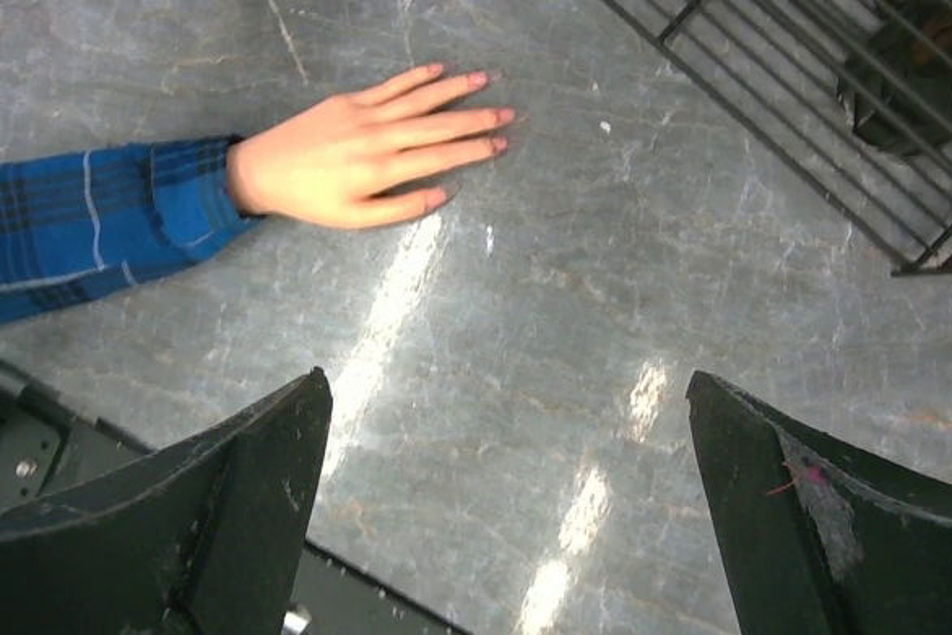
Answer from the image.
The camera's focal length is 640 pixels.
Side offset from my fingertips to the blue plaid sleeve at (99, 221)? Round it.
The left/right displacement of the blue plaid sleeve at (99, 221) relative to the tool tip is 27 centimeters left.
